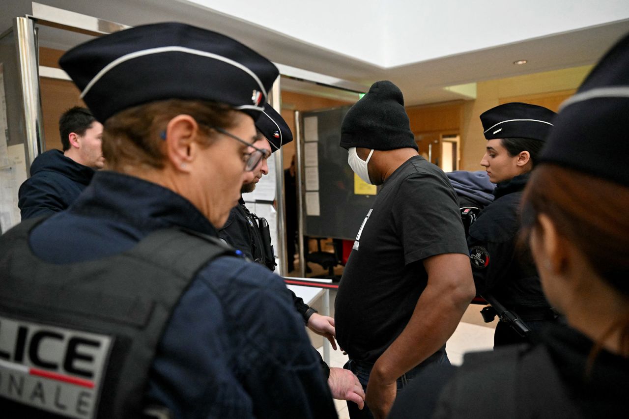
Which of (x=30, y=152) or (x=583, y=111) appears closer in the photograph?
(x=583, y=111)

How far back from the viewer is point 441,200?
4.07ft

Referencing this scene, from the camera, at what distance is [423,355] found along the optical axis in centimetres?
122

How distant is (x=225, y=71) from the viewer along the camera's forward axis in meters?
0.67

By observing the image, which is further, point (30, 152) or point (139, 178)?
point (30, 152)

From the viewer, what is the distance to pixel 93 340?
0.50 m

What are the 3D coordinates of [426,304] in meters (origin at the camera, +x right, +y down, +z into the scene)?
(0.34, 0.29, 1.19)

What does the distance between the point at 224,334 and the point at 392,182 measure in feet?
3.15

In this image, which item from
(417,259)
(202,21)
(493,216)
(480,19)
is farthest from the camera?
(480,19)

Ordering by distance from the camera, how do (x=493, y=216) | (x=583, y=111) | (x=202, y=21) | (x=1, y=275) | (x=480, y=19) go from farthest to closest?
1. (x=480, y=19)
2. (x=202, y=21)
3. (x=493, y=216)
4. (x=1, y=275)
5. (x=583, y=111)

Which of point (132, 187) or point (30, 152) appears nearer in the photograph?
point (132, 187)

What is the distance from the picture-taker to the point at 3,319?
568mm

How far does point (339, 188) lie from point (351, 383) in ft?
11.4

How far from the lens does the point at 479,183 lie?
95.1 inches

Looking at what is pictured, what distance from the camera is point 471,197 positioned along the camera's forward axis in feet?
7.43

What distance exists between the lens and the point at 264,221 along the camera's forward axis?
184cm

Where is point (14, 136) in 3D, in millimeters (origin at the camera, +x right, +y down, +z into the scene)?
(-1580, -382, 2066)

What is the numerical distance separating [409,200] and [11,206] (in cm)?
235

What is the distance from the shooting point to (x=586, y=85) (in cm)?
48

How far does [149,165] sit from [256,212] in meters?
3.03

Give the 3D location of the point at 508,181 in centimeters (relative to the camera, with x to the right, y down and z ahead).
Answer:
(87, -12, 177)

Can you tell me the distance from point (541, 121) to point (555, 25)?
2.41 m

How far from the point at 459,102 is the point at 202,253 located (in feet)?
26.4
